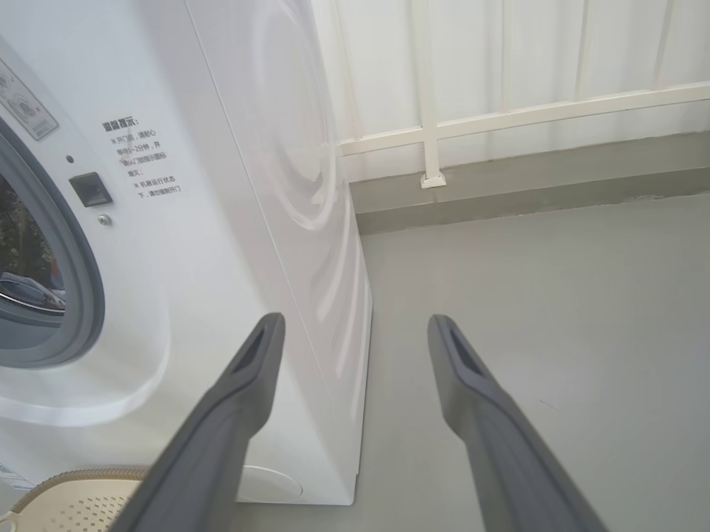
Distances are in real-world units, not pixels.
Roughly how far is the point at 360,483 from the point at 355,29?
1140 millimetres

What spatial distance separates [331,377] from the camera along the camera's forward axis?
430 millimetres

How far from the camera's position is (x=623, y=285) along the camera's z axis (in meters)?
0.753

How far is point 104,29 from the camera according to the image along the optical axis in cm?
18.2

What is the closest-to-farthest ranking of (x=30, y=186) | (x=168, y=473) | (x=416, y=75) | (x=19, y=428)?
(x=168, y=473)
(x=30, y=186)
(x=19, y=428)
(x=416, y=75)

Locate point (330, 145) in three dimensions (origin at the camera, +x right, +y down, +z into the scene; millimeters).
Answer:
(-40, -190, 589)

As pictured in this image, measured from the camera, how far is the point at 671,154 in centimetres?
105.9

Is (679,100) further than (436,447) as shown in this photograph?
Yes

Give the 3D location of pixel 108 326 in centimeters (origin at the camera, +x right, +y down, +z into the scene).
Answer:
(-23.5, 5.7, 33.0)

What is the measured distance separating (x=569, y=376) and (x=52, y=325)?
2.455 ft

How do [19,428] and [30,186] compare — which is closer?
[30,186]

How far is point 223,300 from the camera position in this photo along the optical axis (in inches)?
10.72

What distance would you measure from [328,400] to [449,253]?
26.39 inches

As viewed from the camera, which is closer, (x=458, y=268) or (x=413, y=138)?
(x=458, y=268)

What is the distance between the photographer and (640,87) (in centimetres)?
106.2

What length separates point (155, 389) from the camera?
342 mm

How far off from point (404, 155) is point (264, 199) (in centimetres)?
101.9

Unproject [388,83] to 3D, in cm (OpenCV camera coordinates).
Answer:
(9.7, -54.9, 113.0)

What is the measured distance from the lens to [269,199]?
0.309 m

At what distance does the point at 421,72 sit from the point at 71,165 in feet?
3.354

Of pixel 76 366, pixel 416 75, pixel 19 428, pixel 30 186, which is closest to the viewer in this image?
pixel 30 186

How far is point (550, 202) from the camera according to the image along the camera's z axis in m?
1.047

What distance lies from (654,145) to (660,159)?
12.5cm
